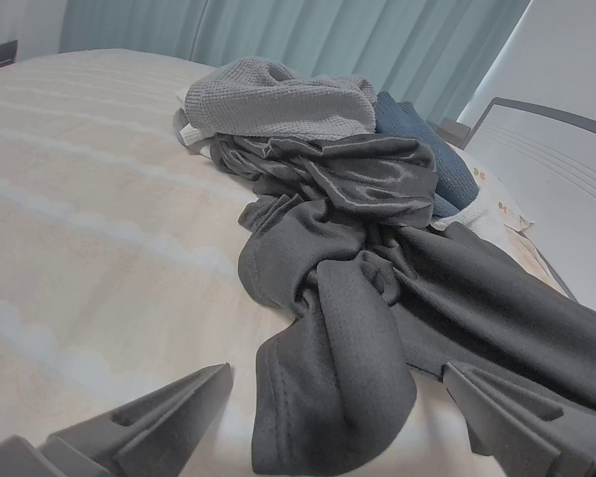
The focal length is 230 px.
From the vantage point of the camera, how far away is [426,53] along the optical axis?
986 millimetres

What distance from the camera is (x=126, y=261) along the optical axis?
0.352ft

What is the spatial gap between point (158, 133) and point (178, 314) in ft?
0.68

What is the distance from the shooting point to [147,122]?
22.9cm

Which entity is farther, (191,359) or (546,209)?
(546,209)

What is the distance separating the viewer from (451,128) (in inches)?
40.71

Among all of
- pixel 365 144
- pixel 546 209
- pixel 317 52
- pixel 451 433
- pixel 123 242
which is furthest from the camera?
pixel 317 52

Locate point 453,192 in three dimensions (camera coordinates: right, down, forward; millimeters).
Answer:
(147, -47, 189)

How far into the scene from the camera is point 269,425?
7.0 cm

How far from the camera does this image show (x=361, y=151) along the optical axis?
0.522ft

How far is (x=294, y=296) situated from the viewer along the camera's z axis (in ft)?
0.34

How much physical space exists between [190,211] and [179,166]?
63mm

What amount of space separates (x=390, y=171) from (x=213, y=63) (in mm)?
1621

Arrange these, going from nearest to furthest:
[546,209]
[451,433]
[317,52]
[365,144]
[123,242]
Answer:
[451,433] < [123,242] < [365,144] < [546,209] < [317,52]

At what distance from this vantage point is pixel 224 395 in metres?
0.08

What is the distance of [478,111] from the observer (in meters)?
0.92

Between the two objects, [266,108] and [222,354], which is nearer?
[222,354]

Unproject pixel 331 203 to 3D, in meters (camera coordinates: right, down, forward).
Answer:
(0.022, -0.023, 0.152)

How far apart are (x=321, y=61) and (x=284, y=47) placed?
0.761 ft

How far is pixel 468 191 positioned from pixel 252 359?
0.750 ft

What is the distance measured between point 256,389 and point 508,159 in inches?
39.44

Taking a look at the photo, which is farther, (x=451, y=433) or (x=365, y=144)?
(x=365, y=144)

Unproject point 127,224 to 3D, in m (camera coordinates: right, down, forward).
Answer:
(-0.102, -0.010, 0.124)
